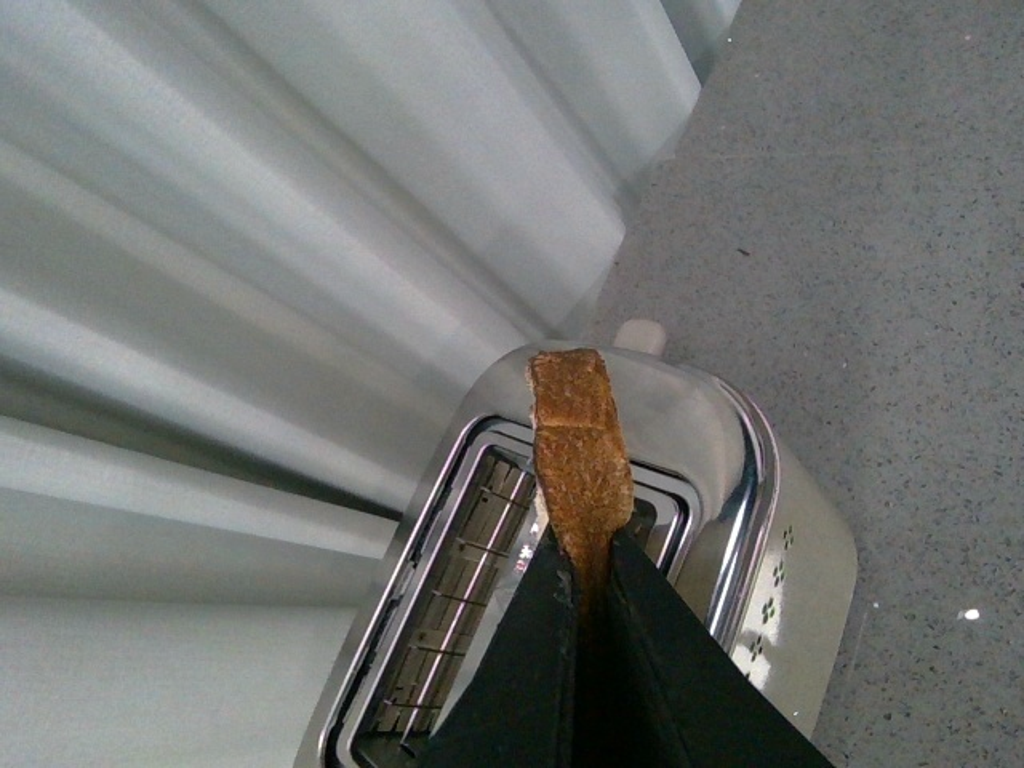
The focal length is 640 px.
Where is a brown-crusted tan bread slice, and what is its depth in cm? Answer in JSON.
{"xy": [580, 448], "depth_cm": 9.7}
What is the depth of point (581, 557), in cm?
8.9
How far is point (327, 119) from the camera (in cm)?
38.9
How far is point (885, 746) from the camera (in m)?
0.302
